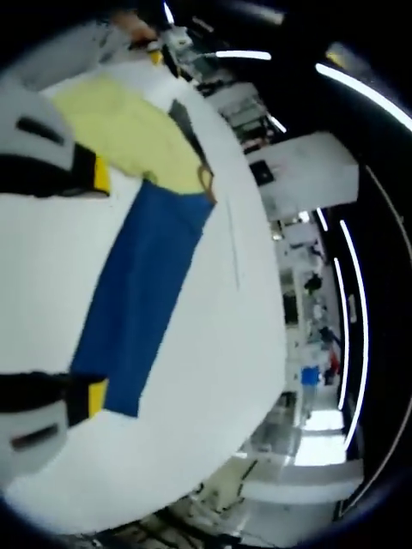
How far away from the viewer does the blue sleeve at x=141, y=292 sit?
approx. 8.1 inches

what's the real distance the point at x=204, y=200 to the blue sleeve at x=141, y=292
approx. 10.9 inches

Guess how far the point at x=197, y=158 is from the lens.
approx. 16.1 inches

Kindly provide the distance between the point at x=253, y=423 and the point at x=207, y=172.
approx. 29.5 inches

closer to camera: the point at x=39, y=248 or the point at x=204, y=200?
the point at x=39, y=248

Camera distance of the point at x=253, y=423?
approx. 15.8 inches

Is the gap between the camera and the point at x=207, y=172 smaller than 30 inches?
yes

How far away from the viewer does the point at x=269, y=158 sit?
approx. 91.8 inches

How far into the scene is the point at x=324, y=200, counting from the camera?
approx. 93.9 inches

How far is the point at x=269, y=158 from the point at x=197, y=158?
approx. 115.8 inches

